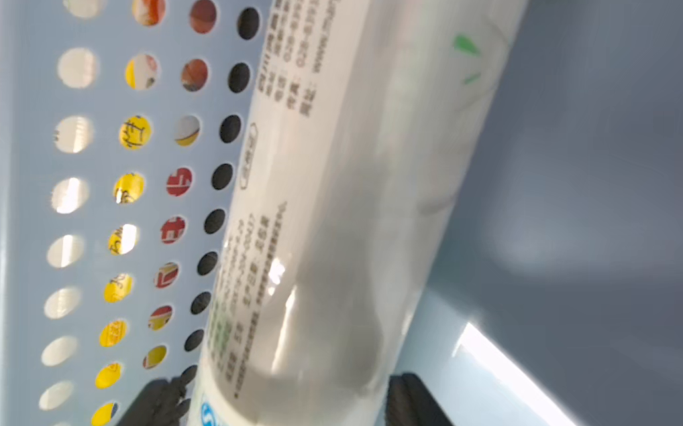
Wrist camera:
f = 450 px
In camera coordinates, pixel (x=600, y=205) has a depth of 4.0 inches.
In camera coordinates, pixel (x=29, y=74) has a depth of 3.3 inches.
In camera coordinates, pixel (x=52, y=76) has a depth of 3.4 inches.
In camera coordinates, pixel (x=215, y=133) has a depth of 4.9 inches.
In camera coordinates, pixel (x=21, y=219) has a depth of 3.7 inches.
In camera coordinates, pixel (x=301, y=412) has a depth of 3.9 inches.
